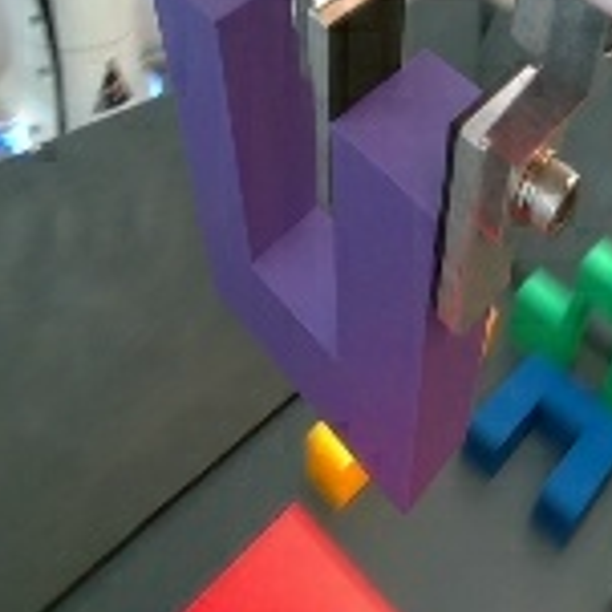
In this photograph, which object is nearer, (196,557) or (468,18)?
(196,557)

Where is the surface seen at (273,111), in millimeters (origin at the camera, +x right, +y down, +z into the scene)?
(-9, -42, 187)

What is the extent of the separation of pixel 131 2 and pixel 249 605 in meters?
0.426

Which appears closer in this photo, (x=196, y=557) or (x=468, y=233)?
(x=468, y=233)

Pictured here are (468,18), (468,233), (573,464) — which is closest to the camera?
(468,233)

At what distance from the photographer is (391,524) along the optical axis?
18.38 inches

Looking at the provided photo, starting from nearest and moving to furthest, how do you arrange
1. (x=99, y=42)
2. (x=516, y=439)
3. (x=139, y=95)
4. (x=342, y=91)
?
(x=342, y=91)
(x=516, y=439)
(x=99, y=42)
(x=139, y=95)

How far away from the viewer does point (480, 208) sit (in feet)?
0.372

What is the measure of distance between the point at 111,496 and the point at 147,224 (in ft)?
0.482

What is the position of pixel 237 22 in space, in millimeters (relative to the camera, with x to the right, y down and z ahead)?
(-17, -53, 165)

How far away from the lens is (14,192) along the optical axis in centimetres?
42.8

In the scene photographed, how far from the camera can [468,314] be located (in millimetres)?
131

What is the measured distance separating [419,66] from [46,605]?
1.239 ft

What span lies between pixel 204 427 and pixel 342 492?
111 mm

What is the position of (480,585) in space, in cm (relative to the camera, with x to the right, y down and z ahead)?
(12.5, 15.1, 43.7)

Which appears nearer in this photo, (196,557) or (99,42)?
(196,557)

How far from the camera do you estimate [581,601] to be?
431 mm

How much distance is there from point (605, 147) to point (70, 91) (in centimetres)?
51.2

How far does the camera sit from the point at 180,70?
0.188 meters

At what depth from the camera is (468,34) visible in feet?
2.342

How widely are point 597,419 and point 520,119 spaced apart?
44.9 cm

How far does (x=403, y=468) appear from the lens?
0.181 meters

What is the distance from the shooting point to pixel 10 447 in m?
0.413
